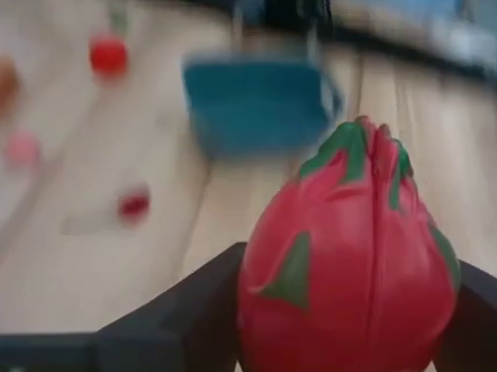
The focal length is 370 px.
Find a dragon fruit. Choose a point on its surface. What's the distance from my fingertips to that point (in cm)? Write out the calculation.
Where the fingertips would meet: at (332, 254), depth ≈ 10.9 cm
Dragon fruit: at (348, 262), depth ≈ 6.9 cm
Forward = object depth − fingertip depth = 6.9 − 10.9 = -4.0 cm
Right of the fingertips ≈ -0.1 cm
Down from the fingertips ≈ -0.5 cm
Distance = √(forward² + right² + down²) = √((-4.0)² + (-0.1)² + (-0.5)²) = 4.0 cm
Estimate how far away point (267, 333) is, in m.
0.074
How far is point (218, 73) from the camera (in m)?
0.380
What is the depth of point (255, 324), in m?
0.075
